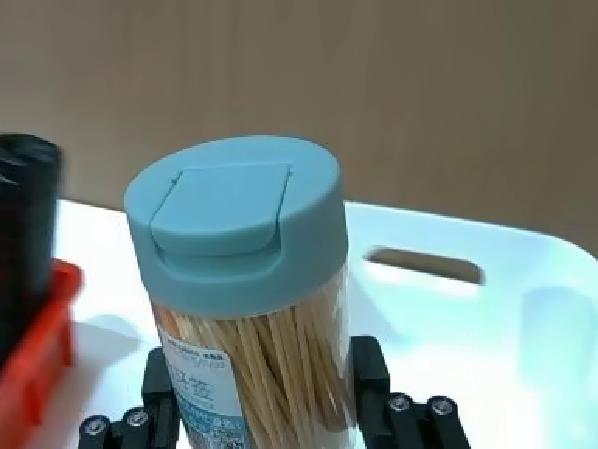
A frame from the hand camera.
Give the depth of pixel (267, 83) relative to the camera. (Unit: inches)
18.6
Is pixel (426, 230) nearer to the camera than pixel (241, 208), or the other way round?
pixel (241, 208)
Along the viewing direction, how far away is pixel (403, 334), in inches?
17.9
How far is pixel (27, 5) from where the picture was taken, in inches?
18.3
